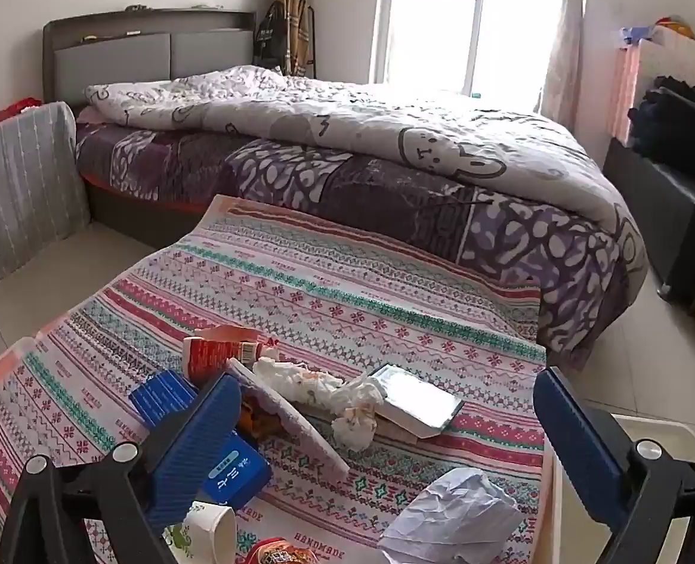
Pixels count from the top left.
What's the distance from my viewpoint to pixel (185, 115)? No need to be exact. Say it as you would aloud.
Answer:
nine hundred twenty-two millimetres
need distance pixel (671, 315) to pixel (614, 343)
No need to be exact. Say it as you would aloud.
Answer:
three hundred seventy-seven millimetres
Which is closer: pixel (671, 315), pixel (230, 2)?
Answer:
pixel (671, 315)
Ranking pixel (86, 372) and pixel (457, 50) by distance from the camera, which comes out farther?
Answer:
pixel (457, 50)
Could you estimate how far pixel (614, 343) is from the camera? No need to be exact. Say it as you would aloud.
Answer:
seven hundred seventy-six millimetres
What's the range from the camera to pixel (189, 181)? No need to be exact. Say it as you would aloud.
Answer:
eight hundred millimetres
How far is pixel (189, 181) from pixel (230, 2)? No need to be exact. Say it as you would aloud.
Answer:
one thousand nine hundred fifty-five millimetres
